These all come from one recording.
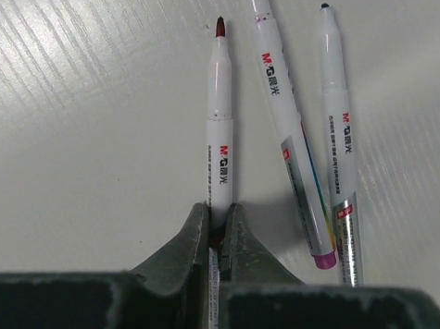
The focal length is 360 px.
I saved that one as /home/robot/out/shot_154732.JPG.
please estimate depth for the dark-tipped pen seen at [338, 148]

13.4 cm

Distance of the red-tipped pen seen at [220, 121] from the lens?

13.4 cm

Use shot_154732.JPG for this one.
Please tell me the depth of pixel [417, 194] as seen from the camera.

14.4 cm

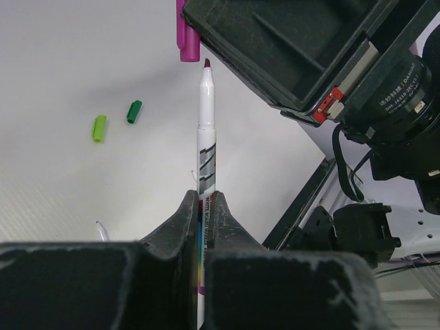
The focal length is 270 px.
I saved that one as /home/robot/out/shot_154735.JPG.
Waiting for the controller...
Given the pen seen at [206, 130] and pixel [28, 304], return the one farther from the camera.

The pen seen at [206, 130]

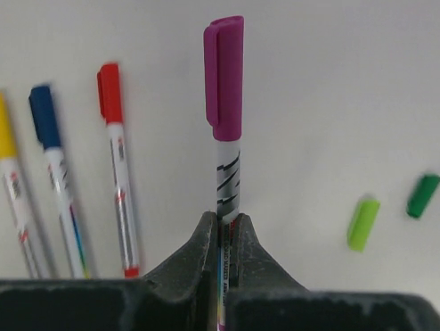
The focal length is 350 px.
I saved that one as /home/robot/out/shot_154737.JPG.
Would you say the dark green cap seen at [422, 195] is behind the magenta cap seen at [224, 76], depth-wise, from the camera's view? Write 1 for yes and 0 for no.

1

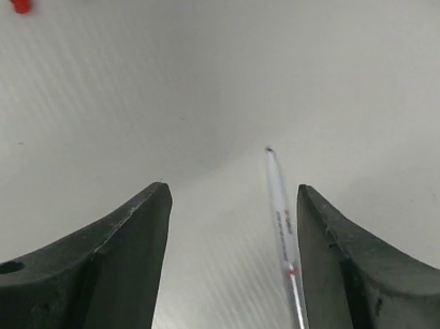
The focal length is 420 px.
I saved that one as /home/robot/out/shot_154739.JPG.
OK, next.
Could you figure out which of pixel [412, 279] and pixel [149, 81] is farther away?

Pixel [149, 81]

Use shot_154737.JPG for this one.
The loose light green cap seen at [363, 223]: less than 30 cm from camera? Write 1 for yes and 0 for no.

1

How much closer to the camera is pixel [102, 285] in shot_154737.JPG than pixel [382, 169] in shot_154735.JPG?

19.1 cm

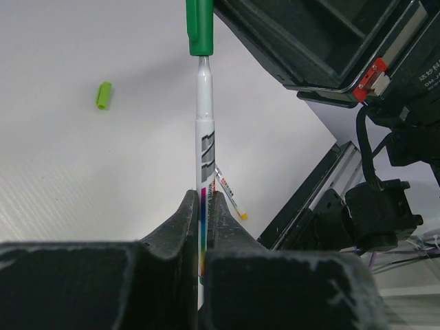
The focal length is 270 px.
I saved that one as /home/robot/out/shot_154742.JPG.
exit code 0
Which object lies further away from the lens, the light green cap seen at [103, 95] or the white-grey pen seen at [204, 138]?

The light green cap

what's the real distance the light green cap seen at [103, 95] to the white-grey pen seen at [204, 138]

27.6 cm

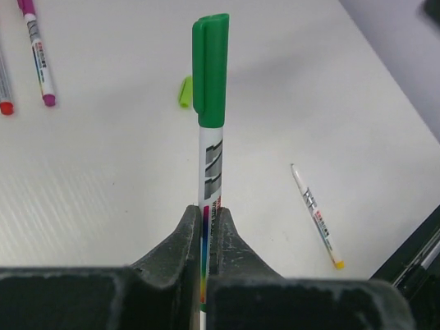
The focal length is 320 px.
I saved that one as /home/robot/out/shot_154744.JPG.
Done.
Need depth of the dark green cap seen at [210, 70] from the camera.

12.1 cm

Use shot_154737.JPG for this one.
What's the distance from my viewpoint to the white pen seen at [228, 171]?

13.1 cm

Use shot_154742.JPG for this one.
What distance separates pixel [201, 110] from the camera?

13.2 cm

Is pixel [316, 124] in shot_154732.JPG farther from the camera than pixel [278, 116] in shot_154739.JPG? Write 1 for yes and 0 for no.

0

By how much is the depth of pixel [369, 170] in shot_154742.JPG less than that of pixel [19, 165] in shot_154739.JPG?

4.8 cm

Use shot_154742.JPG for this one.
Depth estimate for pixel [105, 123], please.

34.7 cm

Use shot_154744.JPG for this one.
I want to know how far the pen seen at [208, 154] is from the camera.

13.3 cm

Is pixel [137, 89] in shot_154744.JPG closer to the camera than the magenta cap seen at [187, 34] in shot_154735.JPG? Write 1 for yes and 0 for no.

0

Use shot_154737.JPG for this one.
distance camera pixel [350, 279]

25.5 cm

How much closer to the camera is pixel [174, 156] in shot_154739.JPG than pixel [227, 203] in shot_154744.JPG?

7.8 cm

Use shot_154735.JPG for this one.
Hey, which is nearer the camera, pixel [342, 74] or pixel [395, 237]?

Pixel [342, 74]

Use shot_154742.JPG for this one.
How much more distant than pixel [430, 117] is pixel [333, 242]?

24.8 cm

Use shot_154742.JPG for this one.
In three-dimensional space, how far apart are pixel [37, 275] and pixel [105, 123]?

34.5 cm

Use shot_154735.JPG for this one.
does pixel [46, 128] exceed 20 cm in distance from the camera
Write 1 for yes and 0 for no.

1

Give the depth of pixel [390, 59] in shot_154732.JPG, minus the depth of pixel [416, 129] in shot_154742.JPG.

-4.0 cm

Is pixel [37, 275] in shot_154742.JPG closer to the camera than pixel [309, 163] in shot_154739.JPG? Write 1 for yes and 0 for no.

1

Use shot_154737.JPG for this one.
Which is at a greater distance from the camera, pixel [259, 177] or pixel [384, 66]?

Pixel [384, 66]

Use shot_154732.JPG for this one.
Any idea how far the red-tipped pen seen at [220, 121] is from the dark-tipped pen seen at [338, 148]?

4.6 cm

